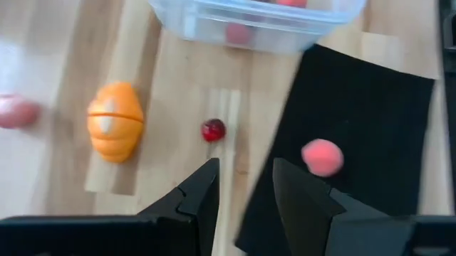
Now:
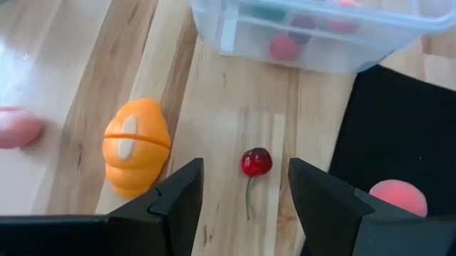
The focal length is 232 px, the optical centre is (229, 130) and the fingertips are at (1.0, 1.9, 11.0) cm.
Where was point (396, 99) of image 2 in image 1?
[332, 74]
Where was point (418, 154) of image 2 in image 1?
[345, 119]
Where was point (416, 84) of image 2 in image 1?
[349, 61]
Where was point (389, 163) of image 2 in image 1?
[322, 127]
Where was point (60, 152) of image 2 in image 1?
[55, 130]
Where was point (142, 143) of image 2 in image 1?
[120, 119]
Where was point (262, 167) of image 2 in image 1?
[219, 134]
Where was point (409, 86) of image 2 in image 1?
[343, 63]
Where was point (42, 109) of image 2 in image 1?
[33, 94]
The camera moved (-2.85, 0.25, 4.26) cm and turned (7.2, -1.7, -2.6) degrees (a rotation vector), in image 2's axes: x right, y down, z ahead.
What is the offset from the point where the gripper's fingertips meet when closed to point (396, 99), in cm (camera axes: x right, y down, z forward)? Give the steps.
Match in image 1: (332, 74)
Lens distortion: small
With the camera's turn undone = (332, 74) rotated by (-7.2, 1.7, 2.6) degrees = (340, 108)
Disparity in x = 340 - 396 = -56 px
Pixels from centre = 340 - 229 = 111 px
Depth = (focal length * move right - pixels from centre * move ahead) / disparity = (232 * (-2.85) - 111 * 4.26) / (-56) = (-661.2 - 472.86) / (-56) = -1134.06 / (-56) = 20.3 cm
Right of the camera ~ 14.9 cm
Down from the camera ~ -2.7 cm
Offset = (right, down, depth) - fingertips = (14.9, -2.7, 20.3) - (1.0, 1.9, 11.0) = (13.9, -4.6, 9.3) cm
Between the fingers? no
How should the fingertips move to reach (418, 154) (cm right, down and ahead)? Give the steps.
Match in image 1: (345, 119)
Lens distortion: small
With the camera's turn undone = (345, 119) rotated by (-7.2, 1.7, 2.6) degrees = (354, 154)
Disparity in x = 354 - 418 = -64 px
Pixels from centre = 354 - 229 = 125 px
Depth = (focal length * move right - pixels from centre * move ahead) / disparity = (232 * (-2.85) - 125 * 4.26) / (-64) = (-661.2 - 532.5) / (-64) = -1193.7 / (-64) = 18.7 cm
Right of the camera ~ 15.5 cm
Down from the camera ~ 2.0 cm
Offset = (right, down, depth) - fingertips = (15.5, 2.0, 18.7) - (1.0, 1.9, 11.0) = (14.5, 0.1, 7.7) cm
Between the fingers? no
